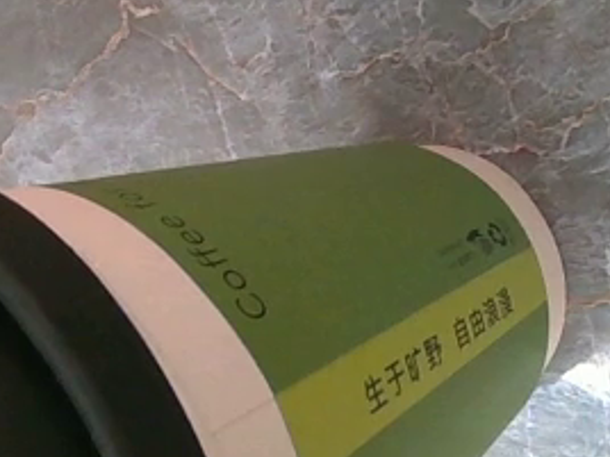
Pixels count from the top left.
Estimate the distance between the camera and the spot at (185,233). -> approx. 106 mm
Say the depth of the spot at (408,237). -> approx. 133 mm
what is distance of the spot at (119,71) to the camera -> approx. 247 mm
whats closer to the camera the spot at (424,417) or the spot at (301,449) -> the spot at (301,449)
Out of the spot at (96,196) and the spot at (563,362), which is closer in? -> the spot at (96,196)
